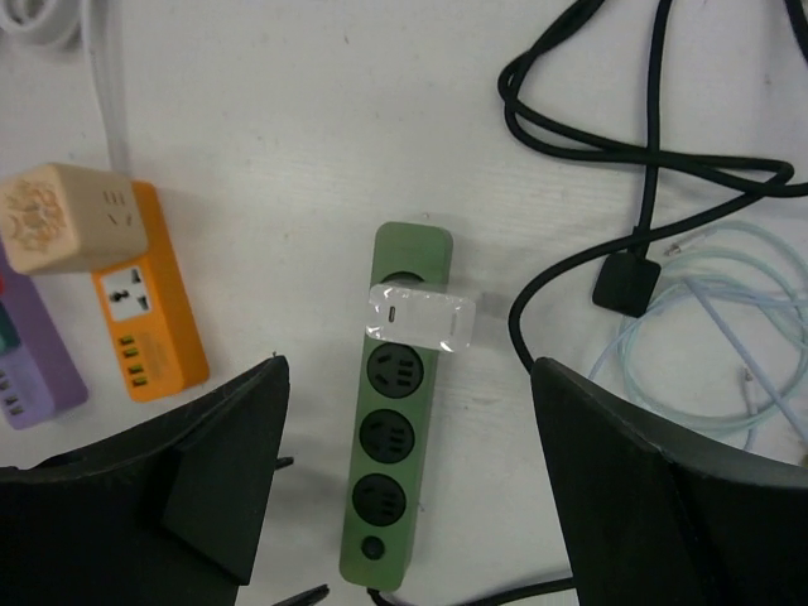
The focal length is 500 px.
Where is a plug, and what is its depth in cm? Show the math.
Position in the image: (626, 278)
Edges: (616, 311), (635, 255)
Size in the image = sqrt((635 - 616)**2 + (311 - 255)**2) = 59 px
Physical size ~ 3.3 cm
Depth = focal length * physical size / size in the image = 500 * 3.3 / 59 = 28.0 cm
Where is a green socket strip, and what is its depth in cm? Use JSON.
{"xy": [397, 378], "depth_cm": 31.6}
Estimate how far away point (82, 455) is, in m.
0.08
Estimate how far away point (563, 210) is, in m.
0.31
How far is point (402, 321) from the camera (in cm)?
25.3
